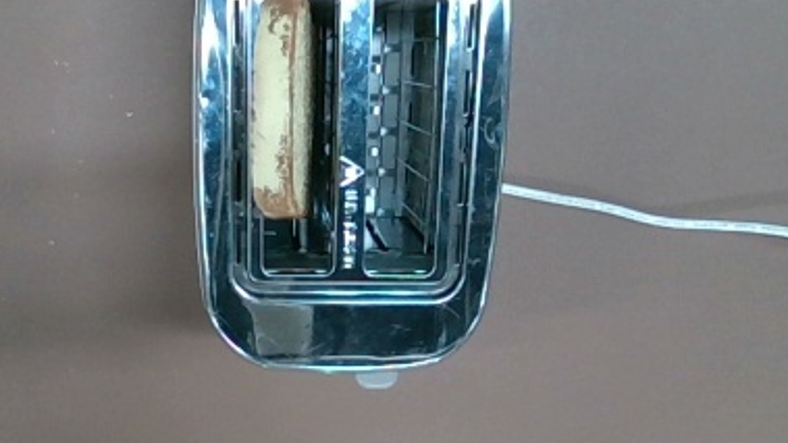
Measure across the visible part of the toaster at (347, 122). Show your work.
Real size ≈ 15.3 cm
Opposite edges: (195, 118), (505, 127)
Size in the image = √((505 − 195)² + (127 − 118)²) = 310 px
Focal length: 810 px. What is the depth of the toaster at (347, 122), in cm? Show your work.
Distance from the camera = focal length × real size ÷ size in the image = 810 × 15.3 ÷ 310 = 40.0 cm
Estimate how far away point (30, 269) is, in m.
0.591
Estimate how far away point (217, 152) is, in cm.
39.6
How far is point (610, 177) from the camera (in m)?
0.592
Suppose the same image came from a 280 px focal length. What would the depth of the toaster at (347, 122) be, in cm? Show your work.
Distance from the camera = focal length × real size ÷ size in the image = 280 × 15.3 ÷ 310 = 13.8 cm
